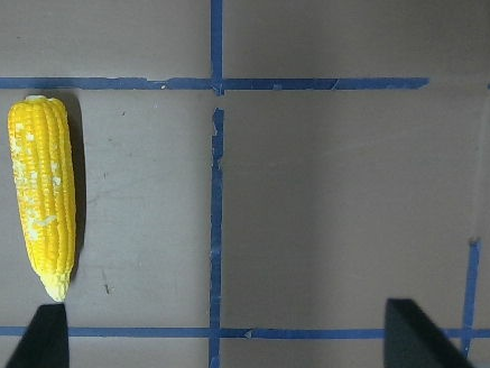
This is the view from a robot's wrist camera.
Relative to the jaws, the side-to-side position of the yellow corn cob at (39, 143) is 13.4 centimeters to the left.
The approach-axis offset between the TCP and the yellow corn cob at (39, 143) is 28.2 centimeters.
